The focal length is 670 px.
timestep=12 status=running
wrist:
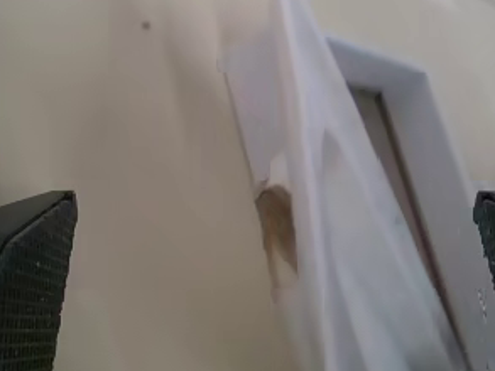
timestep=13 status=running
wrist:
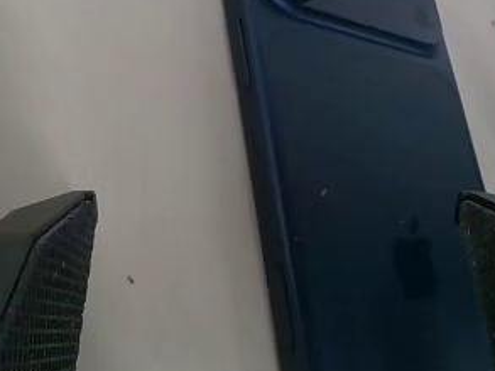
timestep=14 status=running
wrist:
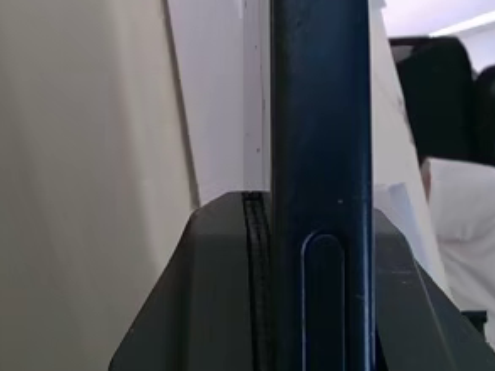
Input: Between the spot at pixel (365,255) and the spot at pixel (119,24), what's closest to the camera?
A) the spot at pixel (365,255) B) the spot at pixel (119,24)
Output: A
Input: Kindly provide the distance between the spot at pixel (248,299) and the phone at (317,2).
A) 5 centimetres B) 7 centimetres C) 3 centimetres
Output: C
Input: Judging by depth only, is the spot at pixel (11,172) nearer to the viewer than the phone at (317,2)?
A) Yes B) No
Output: B
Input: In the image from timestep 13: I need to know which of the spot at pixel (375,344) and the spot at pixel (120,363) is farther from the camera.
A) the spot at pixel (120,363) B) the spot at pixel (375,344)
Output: B
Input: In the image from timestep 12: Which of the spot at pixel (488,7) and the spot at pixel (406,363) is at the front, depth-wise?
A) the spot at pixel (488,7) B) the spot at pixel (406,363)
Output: B
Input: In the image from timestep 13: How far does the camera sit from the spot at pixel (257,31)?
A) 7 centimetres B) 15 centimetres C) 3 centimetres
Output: B
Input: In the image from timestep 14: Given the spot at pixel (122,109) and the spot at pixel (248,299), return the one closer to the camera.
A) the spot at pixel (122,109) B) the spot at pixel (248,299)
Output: B
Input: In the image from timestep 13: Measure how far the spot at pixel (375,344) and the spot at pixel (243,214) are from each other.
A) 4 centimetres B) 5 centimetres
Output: A
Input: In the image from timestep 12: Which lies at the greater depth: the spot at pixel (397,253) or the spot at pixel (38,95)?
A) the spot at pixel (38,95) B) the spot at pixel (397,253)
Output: B
